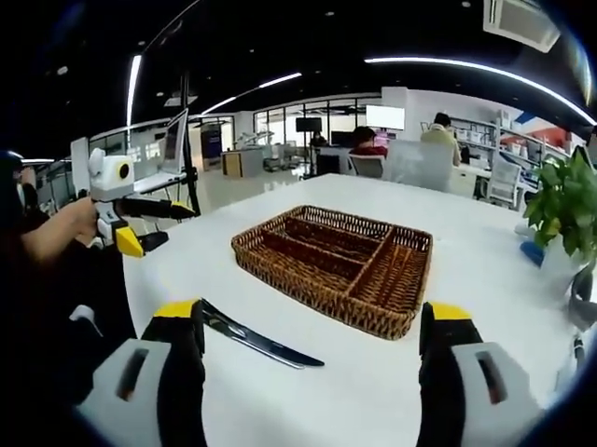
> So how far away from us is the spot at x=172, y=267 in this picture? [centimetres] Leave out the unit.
35.8
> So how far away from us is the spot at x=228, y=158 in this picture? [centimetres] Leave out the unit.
488.5
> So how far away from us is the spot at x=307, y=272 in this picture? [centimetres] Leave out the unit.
35.2
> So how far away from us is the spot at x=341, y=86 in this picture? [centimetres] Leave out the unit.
441.8
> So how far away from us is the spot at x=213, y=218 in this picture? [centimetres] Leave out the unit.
63.0
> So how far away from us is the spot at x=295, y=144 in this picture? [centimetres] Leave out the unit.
532.5
